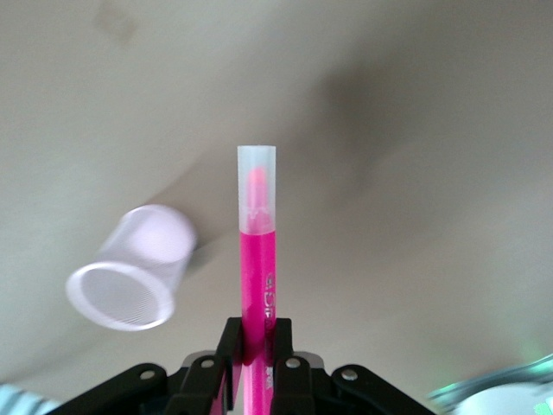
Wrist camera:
Operator: How far into the scene is the point at [50, 372], counting from the camera, in millimeters? Return JSON.
Robot: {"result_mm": 583}
Operator: What distance separates the point at [304, 116] from the camera, in millimeters? Return JSON.
Robot: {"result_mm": 292}
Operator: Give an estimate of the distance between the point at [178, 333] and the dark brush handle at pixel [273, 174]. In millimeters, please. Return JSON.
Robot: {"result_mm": null}
Operator: camera to the magenta-pink marker distance pls
In millimeters, please. Return JSON.
Robot: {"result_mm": 136}
